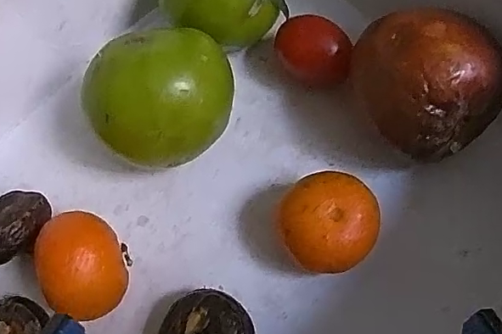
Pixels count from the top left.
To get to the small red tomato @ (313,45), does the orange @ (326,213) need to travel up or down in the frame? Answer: Up.
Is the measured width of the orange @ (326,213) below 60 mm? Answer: Yes.
